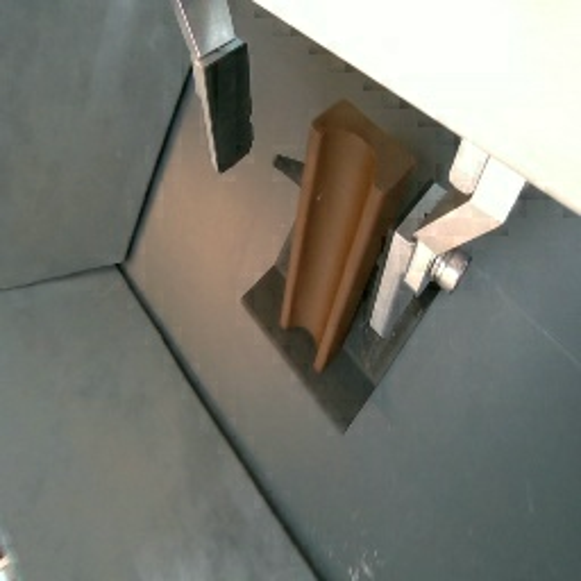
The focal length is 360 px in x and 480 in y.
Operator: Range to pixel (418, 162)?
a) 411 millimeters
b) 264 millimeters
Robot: b) 264 millimeters
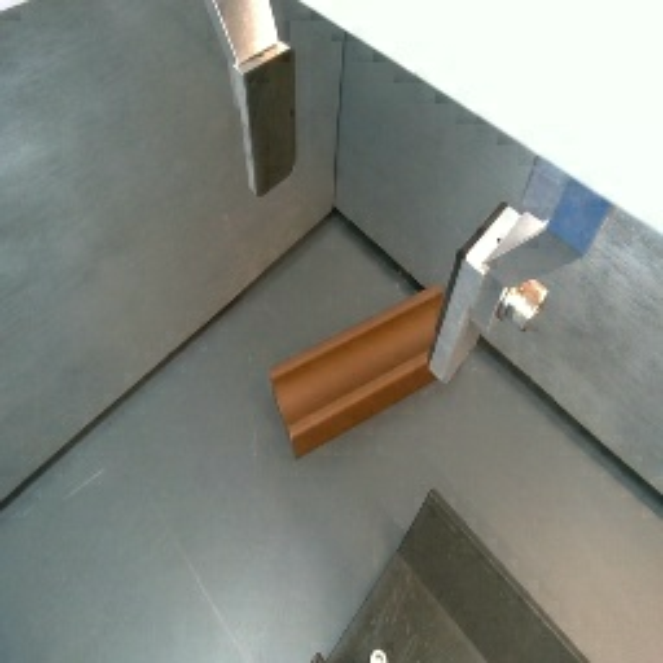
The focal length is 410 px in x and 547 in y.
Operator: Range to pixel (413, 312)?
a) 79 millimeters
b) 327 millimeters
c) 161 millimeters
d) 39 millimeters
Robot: b) 327 millimeters
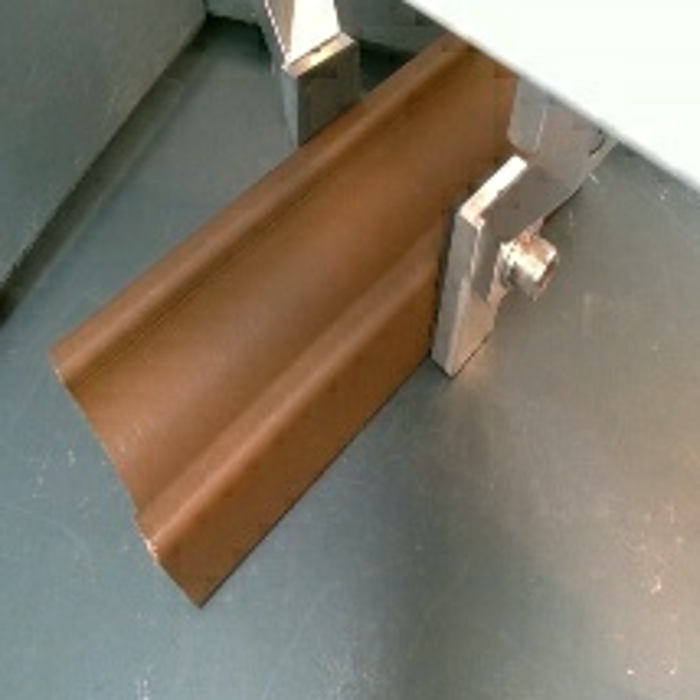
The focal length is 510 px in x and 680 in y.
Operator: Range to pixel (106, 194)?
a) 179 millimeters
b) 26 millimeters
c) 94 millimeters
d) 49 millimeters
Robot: a) 179 millimeters
